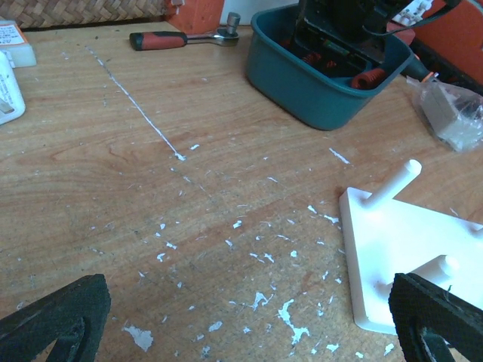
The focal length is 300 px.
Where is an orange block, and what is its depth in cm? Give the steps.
Position in the image: (197, 16)
Edge pixels: (168, 16), (219, 16)
Apparent span = 219 - 168 = 51 px
Actual span ~ 6.8 cm
Distance = focal length * actual span / apparent span = 300 * 6.8 / 51 = 40.0 cm
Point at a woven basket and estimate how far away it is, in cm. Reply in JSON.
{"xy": [29, 13], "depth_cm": 27.9}
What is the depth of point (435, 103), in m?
0.422
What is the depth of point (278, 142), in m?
0.306
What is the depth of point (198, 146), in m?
0.269
